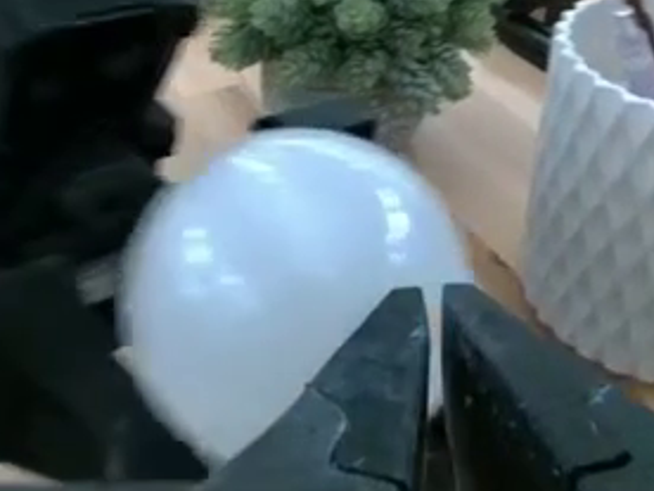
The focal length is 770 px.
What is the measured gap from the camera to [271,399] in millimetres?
127

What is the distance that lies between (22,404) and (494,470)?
105 millimetres

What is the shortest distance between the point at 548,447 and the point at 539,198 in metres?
0.246

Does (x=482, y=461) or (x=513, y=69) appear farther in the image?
(x=513, y=69)

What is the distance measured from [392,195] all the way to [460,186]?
27.3 cm

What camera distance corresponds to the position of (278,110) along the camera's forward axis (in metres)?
0.398

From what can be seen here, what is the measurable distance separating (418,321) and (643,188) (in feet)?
0.592

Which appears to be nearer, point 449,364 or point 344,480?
point 344,480

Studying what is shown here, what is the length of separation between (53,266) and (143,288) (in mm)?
43

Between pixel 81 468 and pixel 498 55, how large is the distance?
0.431 metres

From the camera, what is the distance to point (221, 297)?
0.130 meters

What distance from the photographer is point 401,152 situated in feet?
1.384

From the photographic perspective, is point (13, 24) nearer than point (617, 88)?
Yes

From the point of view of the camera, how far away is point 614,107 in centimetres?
24.1

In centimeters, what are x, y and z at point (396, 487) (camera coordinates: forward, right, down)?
(6.2, 0.6, 1.9)

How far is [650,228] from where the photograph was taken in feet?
0.834

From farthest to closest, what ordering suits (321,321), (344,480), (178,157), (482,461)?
(178,157)
(321,321)
(482,461)
(344,480)

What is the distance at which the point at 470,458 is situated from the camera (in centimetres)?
9.6

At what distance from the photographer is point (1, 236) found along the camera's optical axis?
0.179 metres

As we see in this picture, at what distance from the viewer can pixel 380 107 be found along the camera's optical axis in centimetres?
38.0

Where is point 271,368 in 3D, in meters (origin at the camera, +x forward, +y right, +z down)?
(0.127, -0.009, 0.019)

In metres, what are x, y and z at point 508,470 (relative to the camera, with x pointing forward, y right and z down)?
(0.079, 0.018, 0.022)

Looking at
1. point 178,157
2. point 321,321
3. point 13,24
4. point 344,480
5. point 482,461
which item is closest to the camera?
point 344,480
